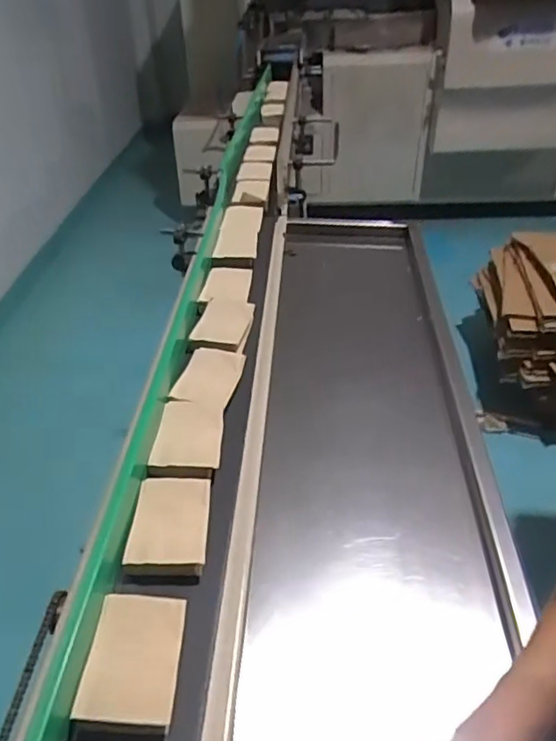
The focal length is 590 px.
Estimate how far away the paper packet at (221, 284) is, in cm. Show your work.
Edges: (202, 286), (251, 284)
Real span ≈ 8.1 cm
Apparent span = √((251 - 202)² + (286 - 284)²) = 49 px
Distance = focal length × real span / apparent span = 590 × 8.1 / 49 = 97.5 cm
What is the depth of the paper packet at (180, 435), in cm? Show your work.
Edges: (155, 437), (222, 437)
Real span ≈ 7.8 cm
Apparent span = 222 - 155 = 67 px
Distance = focal length × real span / apparent span = 590 × 7.8 / 67 = 68.7 cm
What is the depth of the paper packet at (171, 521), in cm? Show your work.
Edges: (165, 478), (165, 575)
Real span ≈ 9.7 cm
Apparent span = 575 - 478 = 97 px
Distance = focal length × real span / apparent span = 590 × 9.7 / 97 = 59.0 cm
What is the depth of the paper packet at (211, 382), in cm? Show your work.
Edges: (169, 397), (244, 357)
Real span ≈ 11.2 cm
Apparent span = √((244 - 169)² + (397 - 357)²) = 85 px
Distance = focal length × real span / apparent span = 590 × 11.2 / 85 = 77.7 cm
